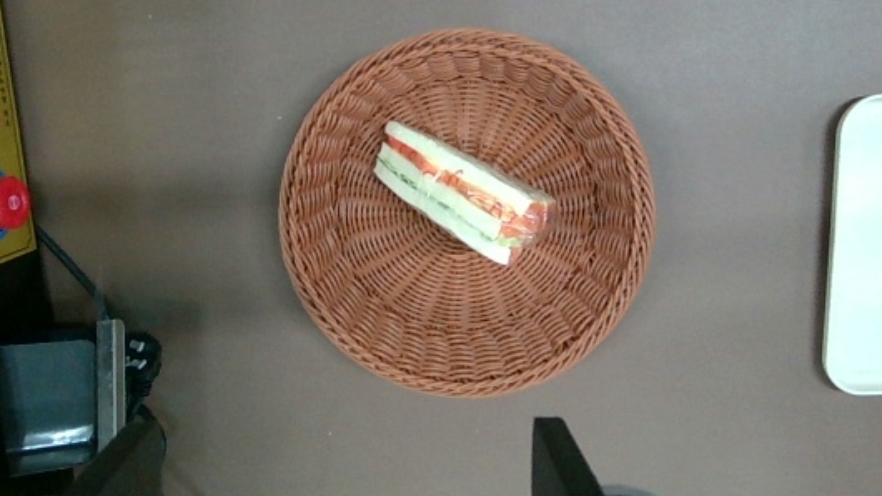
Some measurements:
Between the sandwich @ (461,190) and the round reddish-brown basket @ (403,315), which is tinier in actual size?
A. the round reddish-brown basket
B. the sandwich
B.
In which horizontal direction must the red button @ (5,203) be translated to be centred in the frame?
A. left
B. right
B.
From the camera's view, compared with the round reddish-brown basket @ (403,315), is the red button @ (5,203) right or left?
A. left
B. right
A.
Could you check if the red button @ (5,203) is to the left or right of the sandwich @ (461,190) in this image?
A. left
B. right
A.
